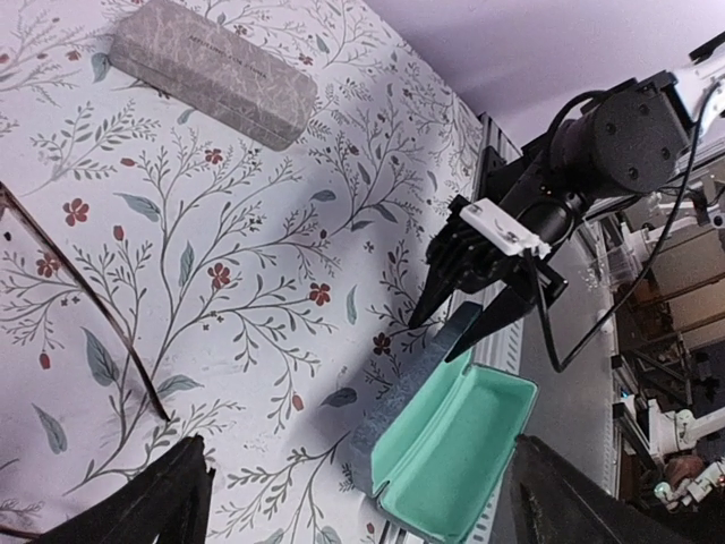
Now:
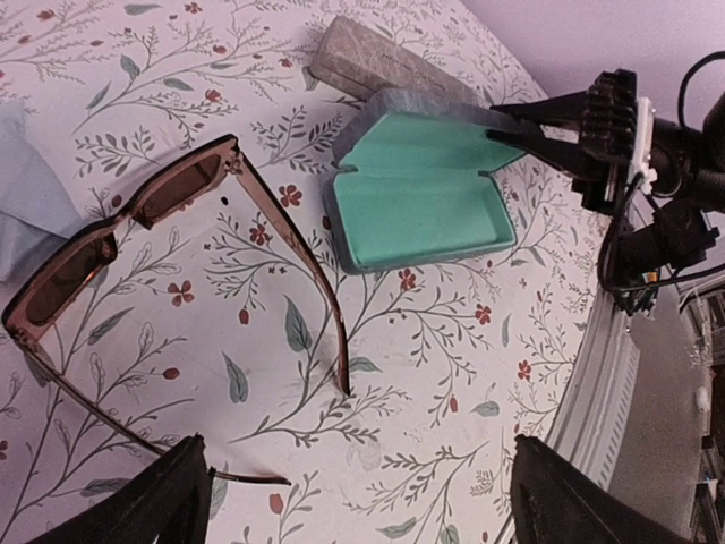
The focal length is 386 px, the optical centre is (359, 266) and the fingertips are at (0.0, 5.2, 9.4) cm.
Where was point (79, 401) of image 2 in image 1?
out of view
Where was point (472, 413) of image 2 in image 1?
[323, 406]
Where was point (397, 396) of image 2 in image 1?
[226, 408]
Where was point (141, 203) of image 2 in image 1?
out of view
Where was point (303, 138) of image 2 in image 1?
[88, 140]
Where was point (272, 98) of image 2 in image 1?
[55, 101]
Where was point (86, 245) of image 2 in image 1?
out of view
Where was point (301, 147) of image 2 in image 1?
[87, 151]
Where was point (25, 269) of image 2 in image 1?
out of view
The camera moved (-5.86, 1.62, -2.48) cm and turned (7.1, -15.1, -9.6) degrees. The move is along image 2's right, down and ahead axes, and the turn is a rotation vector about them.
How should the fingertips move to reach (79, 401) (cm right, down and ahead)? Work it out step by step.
In image 1: out of view, so can't triangulate
Depth by eye ≈ 14.1 cm
Right of the camera ≈ -13.1 cm
Down from the camera ≈ 6.3 cm
Offset = (right, down, depth) − fingertips = (-13.1, 6.3, 14.1) − (0.0, 5.2, 9.4) = (-13.1, 1.1, 4.7) cm
Would closing now pinch that exact spot? no
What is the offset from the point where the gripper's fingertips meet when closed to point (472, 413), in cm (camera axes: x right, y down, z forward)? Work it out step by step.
In image 1: (323, 406)
Lens distortion: too large to triangulate
Depth by eye ≈ 24.9 cm
Right of the camera ≈ 7.9 cm
Down from the camera ≈ 10.2 cm
Offset = (right, down, depth) − fingertips = (7.9, 10.2, 24.9) − (0.0, 5.2, 9.4) = (7.9, 5.0, 15.5) cm
Would closing now pinch that exact spot? no
